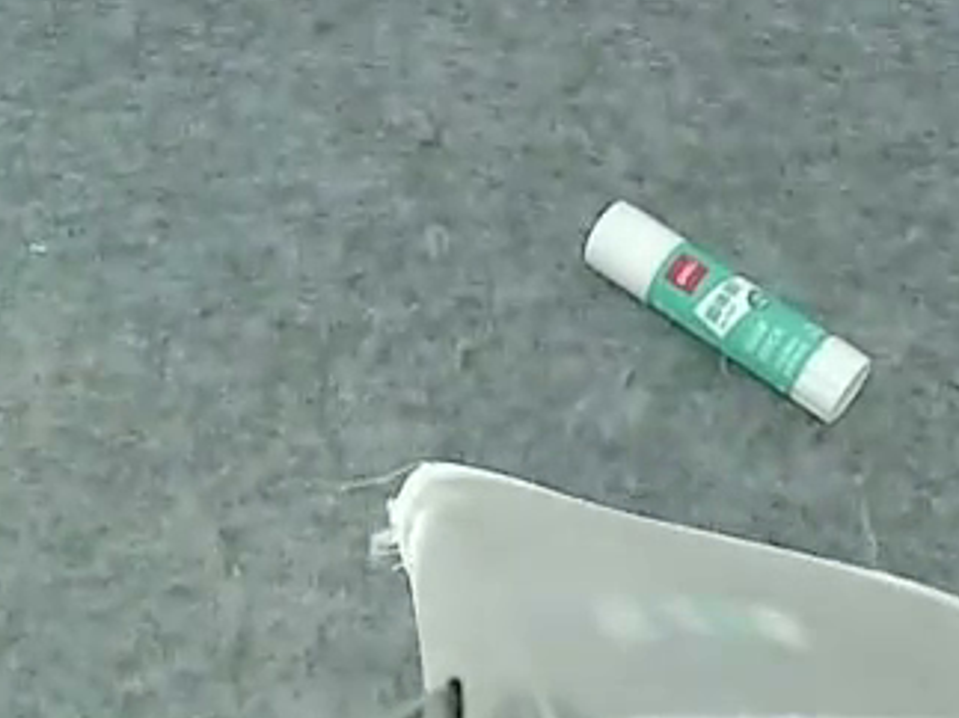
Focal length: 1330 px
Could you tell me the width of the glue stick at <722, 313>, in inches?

0.8 in

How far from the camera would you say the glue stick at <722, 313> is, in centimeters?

32.3 cm

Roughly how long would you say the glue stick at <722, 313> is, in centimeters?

8.0 cm

